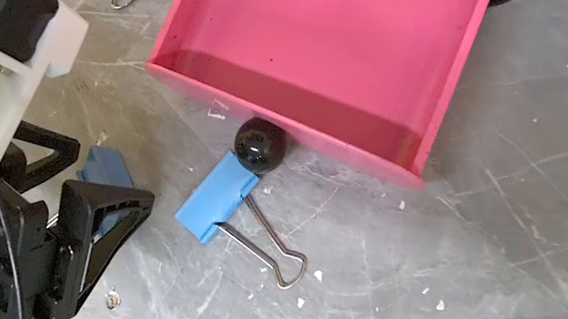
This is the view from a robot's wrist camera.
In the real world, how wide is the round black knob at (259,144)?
2.9 centimeters
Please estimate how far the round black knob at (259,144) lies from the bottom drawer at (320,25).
8.8 centimeters
